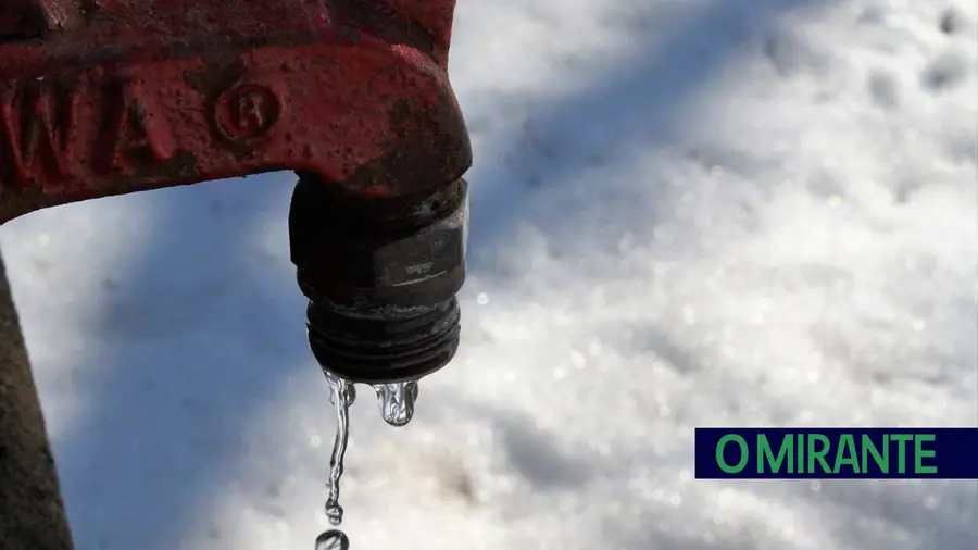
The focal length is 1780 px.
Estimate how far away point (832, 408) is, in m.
0.459
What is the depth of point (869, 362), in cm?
47.2
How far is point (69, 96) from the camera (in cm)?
29.4
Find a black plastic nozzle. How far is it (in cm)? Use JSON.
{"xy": [380, 278], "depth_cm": 33.4}
